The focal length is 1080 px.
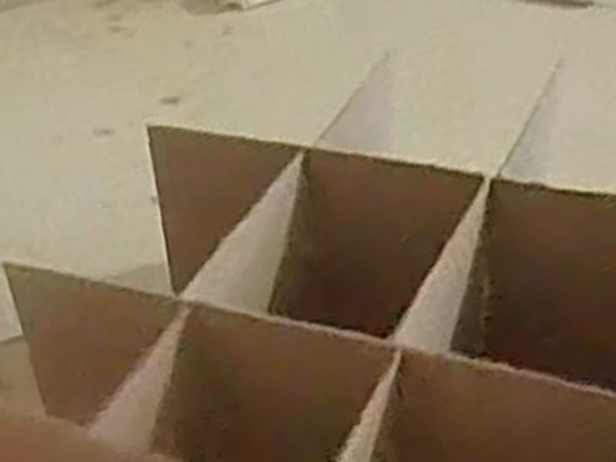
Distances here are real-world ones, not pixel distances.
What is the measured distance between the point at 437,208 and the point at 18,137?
379 mm

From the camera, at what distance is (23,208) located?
711mm

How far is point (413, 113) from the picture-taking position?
0.699 metres

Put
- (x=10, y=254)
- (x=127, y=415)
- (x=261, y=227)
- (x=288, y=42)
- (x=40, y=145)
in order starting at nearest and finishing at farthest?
(x=127, y=415) → (x=261, y=227) → (x=10, y=254) → (x=40, y=145) → (x=288, y=42)

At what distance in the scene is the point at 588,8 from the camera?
85.5 centimetres

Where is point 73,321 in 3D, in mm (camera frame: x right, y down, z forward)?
(-105, 41, 482)

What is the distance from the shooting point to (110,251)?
679mm

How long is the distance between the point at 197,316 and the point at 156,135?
139 millimetres

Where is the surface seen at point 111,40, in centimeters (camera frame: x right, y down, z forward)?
(-15.8, -15.4, 86.3)

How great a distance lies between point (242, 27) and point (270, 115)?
128 millimetres

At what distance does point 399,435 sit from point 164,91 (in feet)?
1.363

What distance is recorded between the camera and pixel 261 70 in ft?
2.665

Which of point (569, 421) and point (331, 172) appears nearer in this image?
point (569, 421)

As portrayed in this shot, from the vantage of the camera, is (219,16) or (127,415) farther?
(219,16)

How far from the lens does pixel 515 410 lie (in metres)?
0.447

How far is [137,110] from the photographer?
0.784m

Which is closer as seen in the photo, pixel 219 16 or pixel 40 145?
pixel 40 145

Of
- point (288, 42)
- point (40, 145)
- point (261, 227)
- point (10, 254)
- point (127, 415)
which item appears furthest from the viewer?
point (288, 42)

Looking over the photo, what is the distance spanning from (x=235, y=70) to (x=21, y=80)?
16.6 centimetres

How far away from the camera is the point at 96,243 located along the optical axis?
68.5cm

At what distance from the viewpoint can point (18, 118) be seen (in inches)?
30.83

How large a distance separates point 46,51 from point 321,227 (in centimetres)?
42.5

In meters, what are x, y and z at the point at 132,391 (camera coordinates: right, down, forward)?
(-0.069, 0.063, 0.423)
